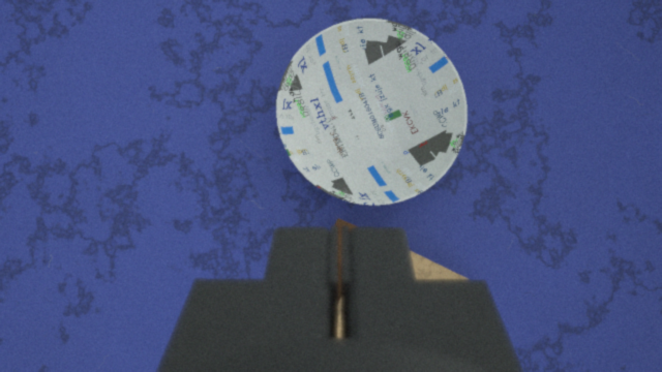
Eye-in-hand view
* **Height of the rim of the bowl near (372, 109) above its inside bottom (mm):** 27 mm
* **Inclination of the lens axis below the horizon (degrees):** 82°
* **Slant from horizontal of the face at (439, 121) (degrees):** 45°
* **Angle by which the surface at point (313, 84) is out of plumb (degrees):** 47°
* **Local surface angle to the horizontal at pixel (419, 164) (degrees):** 45°
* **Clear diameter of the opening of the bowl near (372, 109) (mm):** 103 mm
